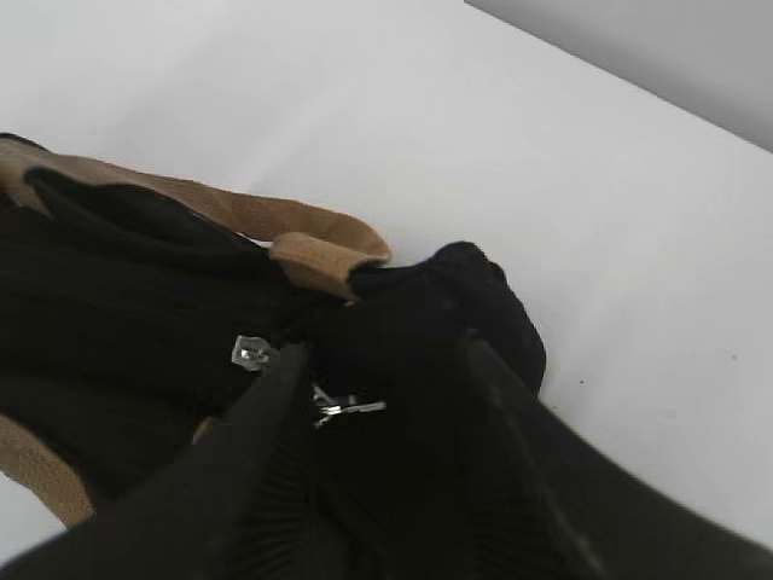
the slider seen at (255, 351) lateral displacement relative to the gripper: Left: 32 mm
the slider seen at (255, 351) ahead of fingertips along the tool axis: 31 mm
